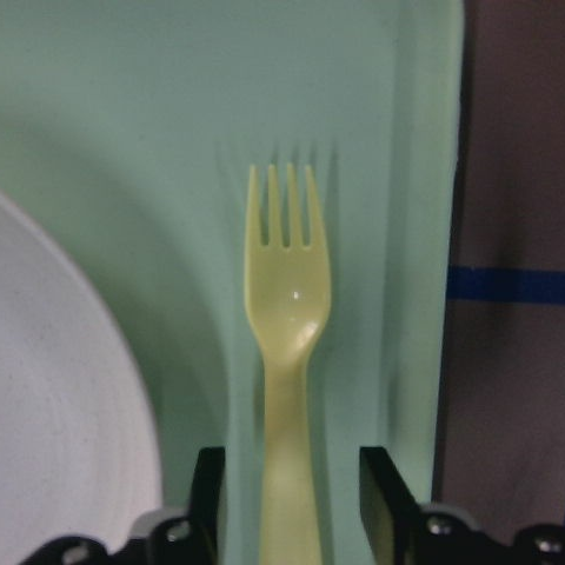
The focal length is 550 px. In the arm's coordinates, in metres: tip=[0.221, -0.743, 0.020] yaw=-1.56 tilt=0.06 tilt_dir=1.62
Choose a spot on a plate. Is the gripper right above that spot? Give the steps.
Plate: at (26, 411)
Spot straight below the gripper: (292, 461)
Gap right in the image ≈ -0.086 m
Gap up in the image ≈ 0.016 m
Image right, in the arm's axes = (cos(yaw), sin(yaw)) = (cos(-1.56), sin(-1.56)) = (0.011, -1.000)
Image up, in the arm's axes = (-sin(yaw), cos(yaw)) = (1.000, 0.011)
Move = gap right × image right + gap up × image up = -0.086 × (0.011, -1.000) + 0.016 × (1.000, 0.011) = (0.015, 0.086) m
Goal = tip + move = (0.221, -0.743) + (0.015, 0.086) = (0.236, -0.657) m
Length of the move = √(0.015² + 0.086²) = 0.087 m
Lined up (within 0.02 m)? 0.087 ≥ 0.02, so no
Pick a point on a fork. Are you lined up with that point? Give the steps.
Fork: at (288, 296)
Spot straight below the gripper: (292, 461)
Gap right in the image ≈ 0.000 m
Gap up in the image ≈ 0.053 m
Image right, in the arm's axes = (cos(yaw), sin(yaw)) = (cos(-1.56), sin(-1.56)) = (0.011, -1.000)
Image up, in the arm's axes = (-sin(yaw), cos(yaw)) = (1.000, 0.011)
Move = gap right × image right + gap up × image up = 0.000 × (0.011, -1.000) + 0.053 × (1.000, 0.011) = (0.053, 0.001) m
Goal = tip + move = (0.221, -0.743) + (0.053, 0.001) = (0.274, -0.742) m
Length of the move = √(0.053² + 0.001²) = 0.053 m
Lined up (within 0.02 m)? 0.053 ≥ 0.02, so no
